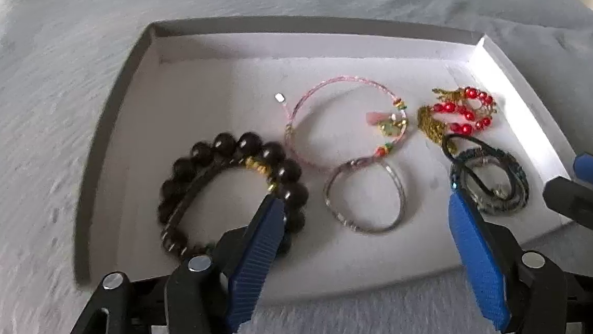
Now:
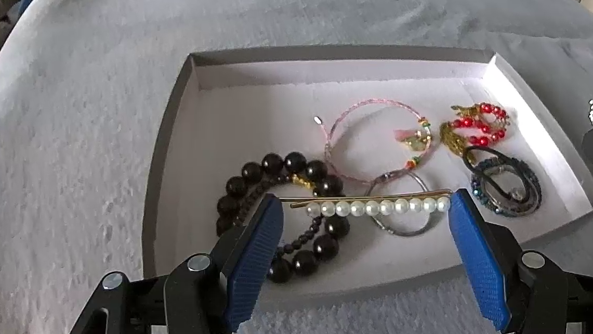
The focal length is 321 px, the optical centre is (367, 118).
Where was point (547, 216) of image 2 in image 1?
[534, 216]
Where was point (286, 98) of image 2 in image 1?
[250, 74]
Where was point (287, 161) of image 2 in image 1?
[241, 142]
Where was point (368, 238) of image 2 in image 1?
[325, 234]
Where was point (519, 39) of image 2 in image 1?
[511, 25]
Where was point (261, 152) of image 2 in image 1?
[214, 132]
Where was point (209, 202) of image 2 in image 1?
[154, 185]
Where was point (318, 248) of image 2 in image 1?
hidden
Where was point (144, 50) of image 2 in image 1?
[111, 23]
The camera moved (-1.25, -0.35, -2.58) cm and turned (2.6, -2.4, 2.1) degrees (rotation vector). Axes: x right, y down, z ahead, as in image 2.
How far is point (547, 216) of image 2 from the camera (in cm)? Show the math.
Match in image 1: (534, 216)
Lens distortion: too large to triangulate
Depth ≈ 21.0 cm
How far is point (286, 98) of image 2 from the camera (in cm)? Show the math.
Match in image 1: (250, 74)
Lens distortion: too large to triangulate
Depth ≈ 25.5 cm
